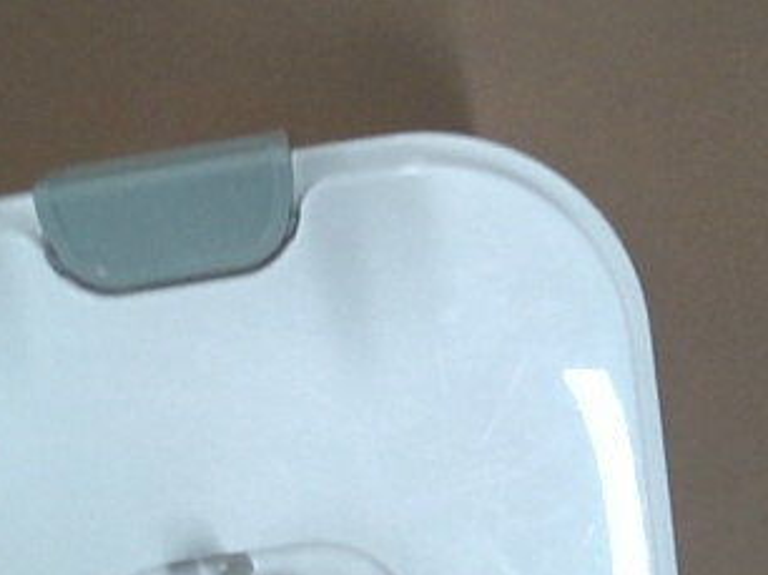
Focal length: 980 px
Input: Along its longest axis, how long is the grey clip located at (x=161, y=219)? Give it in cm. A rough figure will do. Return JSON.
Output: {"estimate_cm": 6}
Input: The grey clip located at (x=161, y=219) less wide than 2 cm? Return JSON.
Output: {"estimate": false}
